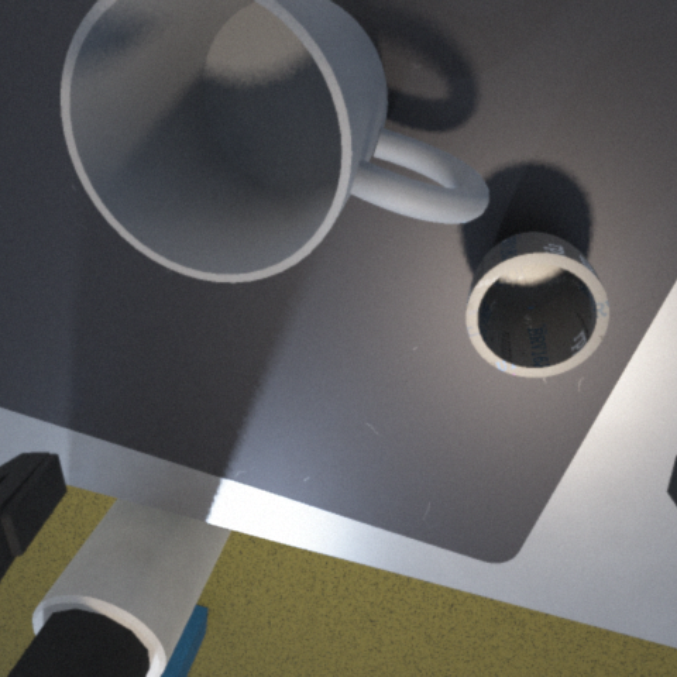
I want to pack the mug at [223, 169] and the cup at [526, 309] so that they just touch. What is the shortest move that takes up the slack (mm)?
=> ~22 millimeters
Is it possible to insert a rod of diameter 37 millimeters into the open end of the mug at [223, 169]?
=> Yes
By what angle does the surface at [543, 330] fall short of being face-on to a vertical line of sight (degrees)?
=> ~79 degrees
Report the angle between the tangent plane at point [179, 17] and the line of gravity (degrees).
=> ~2 degrees
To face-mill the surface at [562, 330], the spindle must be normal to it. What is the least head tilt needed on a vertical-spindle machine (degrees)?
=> ~82 degrees
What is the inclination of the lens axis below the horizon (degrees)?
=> ~59 degrees
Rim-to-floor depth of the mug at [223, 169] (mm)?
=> ~78 millimeters
